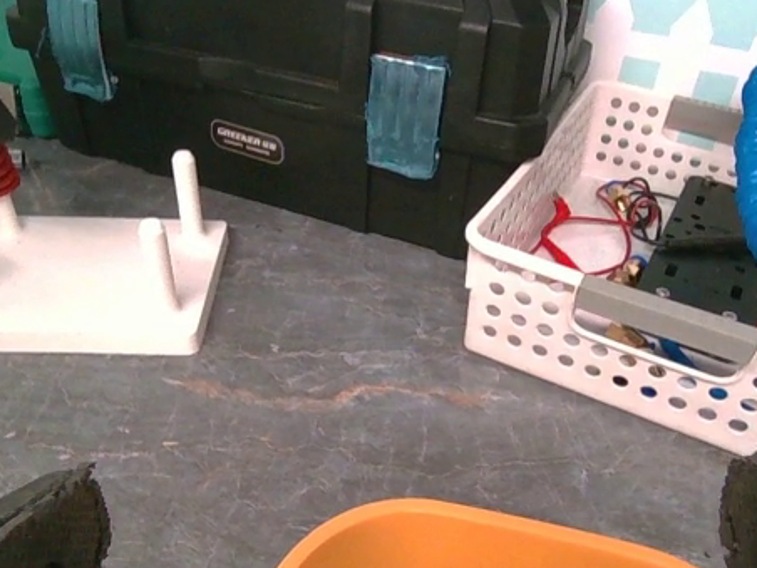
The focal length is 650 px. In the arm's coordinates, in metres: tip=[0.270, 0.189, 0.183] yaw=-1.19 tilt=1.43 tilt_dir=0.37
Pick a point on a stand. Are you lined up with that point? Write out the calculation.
Stand: pixel (76, 300)
Where the gripper would land if lowered vertically: below the picture
Offset right in the picture ≈ -0.172 m
Offset up in the picture ≈ 0.230 m
Picture right, in the arm's axes = (cos(yaw), sin(yaw)) = (cos(-1.19), sin(-1.19)) = (0.372, -0.928)
Picture up, in the arm's axes = (-sin(yaw), cos(yaw)) = (0.928, 0.372)
Move = offset right * picture right + offset up * picture up = -0.172 * (0.372, -0.928) + 0.230 * (0.928, 0.372) = (0.149, 0.245) m
New position = tip + move = (0.270, 0.189) + (0.149, 0.245) = (0.419, 0.434) m
Length of the move = sqrt(0.149^2 + 0.245^2) = 0.287 m
Lined up (within 0.02 m)? 0.287 >= 0.02, so no
